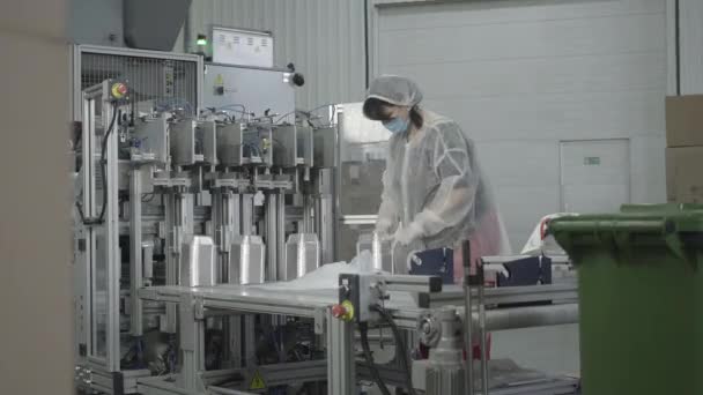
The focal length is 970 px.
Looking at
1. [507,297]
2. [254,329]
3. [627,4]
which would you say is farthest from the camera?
[627,4]

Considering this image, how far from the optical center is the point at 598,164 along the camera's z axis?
739cm

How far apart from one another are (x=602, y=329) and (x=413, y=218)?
2.23 meters

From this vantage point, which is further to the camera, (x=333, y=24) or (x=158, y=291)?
(x=333, y=24)

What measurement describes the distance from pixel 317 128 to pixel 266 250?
28.1 inches

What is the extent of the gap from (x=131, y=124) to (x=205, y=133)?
1.30 feet

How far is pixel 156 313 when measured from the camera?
4797 mm

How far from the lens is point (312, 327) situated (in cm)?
505

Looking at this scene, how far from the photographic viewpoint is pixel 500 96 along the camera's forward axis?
25.0 ft

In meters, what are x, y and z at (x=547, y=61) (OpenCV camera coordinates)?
(1.53, -1.06, 7.52)

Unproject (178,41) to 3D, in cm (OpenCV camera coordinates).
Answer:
(-140, -127, 780)

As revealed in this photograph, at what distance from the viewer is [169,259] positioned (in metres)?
4.78

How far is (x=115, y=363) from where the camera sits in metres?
4.63

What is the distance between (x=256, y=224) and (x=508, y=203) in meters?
2.96

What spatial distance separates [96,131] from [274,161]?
3.01 feet

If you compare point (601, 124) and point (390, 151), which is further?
point (601, 124)

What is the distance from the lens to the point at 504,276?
10.9 ft

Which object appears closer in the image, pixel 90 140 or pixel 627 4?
pixel 90 140

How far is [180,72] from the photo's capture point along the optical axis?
5.49m

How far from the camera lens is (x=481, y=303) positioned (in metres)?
2.79

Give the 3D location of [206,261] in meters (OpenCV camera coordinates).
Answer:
(-0.69, 0.31, 4.61)

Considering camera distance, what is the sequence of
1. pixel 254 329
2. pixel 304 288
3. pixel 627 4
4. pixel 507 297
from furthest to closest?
1. pixel 627 4
2. pixel 254 329
3. pixel 304 288
4. pixel 507 297

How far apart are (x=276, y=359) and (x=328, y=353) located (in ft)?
5.78
